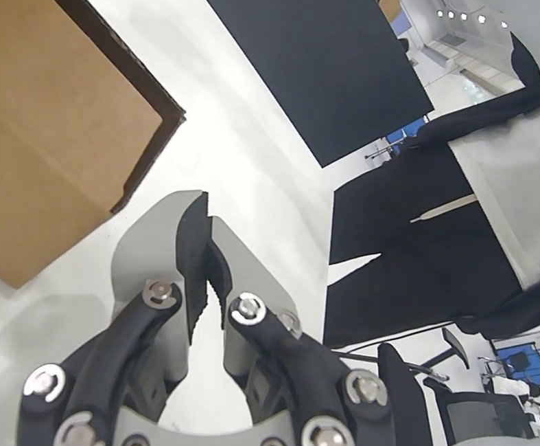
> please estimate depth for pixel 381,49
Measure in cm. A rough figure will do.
around 98 centimetres
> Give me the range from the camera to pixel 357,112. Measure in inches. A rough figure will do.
around 42 inches
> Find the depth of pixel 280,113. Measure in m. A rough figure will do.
around 0.55 metres
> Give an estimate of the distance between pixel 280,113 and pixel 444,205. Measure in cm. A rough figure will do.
around 42 centimetres
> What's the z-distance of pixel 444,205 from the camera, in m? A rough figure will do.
around 0.75 metres
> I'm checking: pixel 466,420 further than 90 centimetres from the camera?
yes
